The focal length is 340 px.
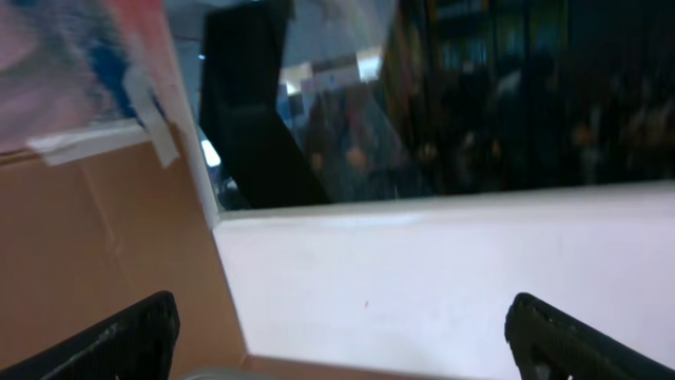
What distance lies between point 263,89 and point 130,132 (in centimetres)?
25.7

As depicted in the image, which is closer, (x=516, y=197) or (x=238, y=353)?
(x=516, y=197)

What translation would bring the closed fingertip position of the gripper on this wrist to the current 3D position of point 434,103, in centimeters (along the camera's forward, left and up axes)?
(50.4, -16.5, 18.5)

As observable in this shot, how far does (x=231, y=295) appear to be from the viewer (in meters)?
0.83

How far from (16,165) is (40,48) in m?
0.18

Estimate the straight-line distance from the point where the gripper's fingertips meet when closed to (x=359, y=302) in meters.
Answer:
0.66

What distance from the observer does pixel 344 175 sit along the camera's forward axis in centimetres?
69.4

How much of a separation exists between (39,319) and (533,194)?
783mm

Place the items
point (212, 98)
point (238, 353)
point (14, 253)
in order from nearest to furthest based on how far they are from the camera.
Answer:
point (14, 253) → point (212, 98) → point (238, 353)

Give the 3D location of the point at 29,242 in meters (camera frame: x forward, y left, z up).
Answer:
(0.471, 0.433, -0.072)

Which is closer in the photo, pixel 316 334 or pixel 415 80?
pixel 415 80

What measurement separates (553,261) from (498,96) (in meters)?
0.29

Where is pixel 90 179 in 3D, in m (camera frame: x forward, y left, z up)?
(0.549, 0.405, 0.017)

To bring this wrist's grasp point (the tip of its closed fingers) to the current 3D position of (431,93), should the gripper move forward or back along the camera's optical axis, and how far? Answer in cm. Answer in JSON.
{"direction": "forward", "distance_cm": 49.9}

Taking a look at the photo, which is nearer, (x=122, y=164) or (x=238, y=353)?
(x=122, y=164)

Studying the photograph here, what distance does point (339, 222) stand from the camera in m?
0.69

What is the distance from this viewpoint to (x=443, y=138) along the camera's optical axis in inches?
24.14

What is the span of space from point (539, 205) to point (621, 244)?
132 mm

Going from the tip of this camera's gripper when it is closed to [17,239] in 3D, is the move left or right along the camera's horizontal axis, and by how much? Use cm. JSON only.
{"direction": "left", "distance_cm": 43.8}

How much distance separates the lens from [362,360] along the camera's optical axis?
0.76m

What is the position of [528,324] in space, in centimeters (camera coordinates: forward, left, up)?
(8.5, -4.7, -3.4)

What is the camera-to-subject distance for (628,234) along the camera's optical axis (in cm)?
52.5

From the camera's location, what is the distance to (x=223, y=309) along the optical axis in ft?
2.62

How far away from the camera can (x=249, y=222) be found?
30.11 inches

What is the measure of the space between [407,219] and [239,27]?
490 mm

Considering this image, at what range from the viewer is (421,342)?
699mm

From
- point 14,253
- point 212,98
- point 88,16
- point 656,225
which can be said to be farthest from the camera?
point 212,98
